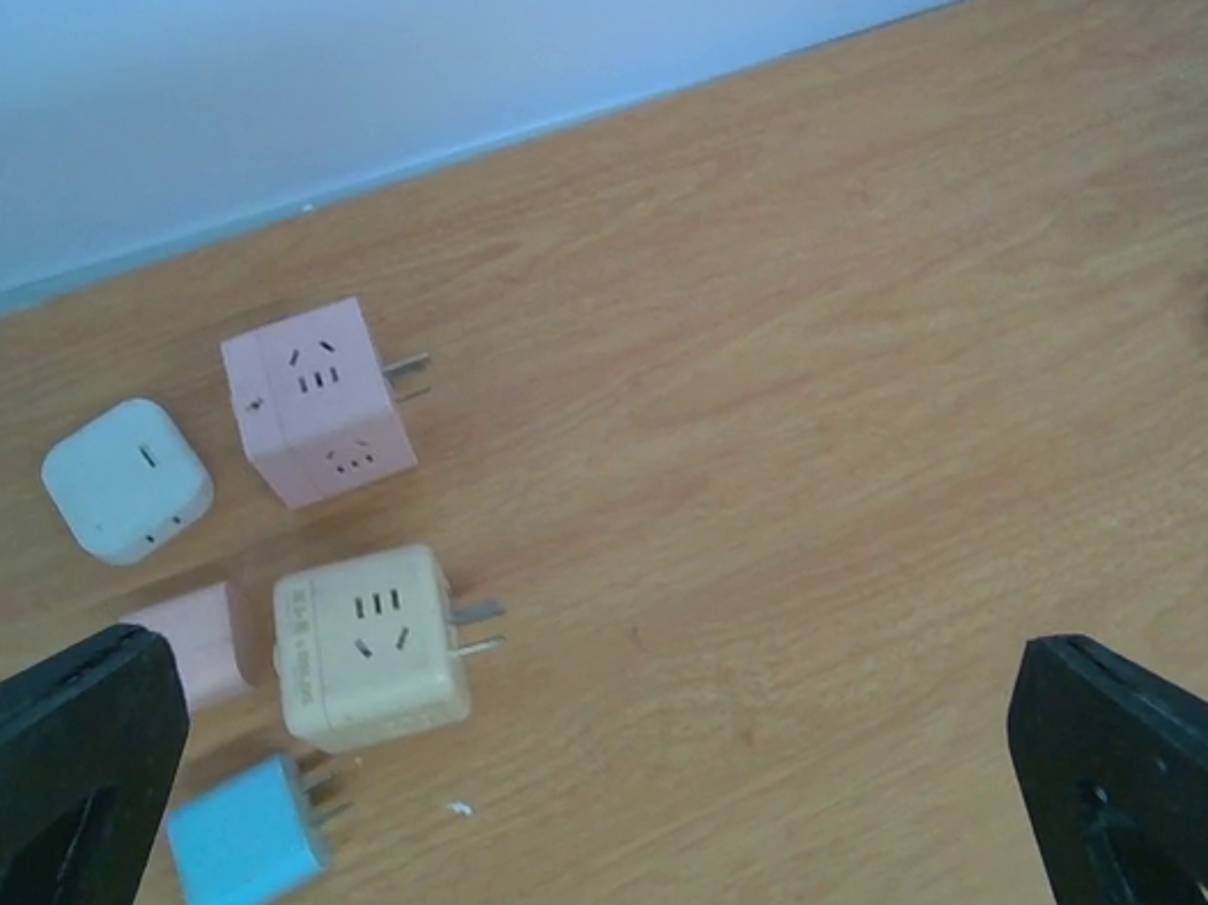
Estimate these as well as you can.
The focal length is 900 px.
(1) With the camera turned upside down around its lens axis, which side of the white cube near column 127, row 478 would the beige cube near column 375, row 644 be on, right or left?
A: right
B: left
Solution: B: left
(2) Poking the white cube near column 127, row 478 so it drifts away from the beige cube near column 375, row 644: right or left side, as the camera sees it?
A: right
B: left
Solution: A: right
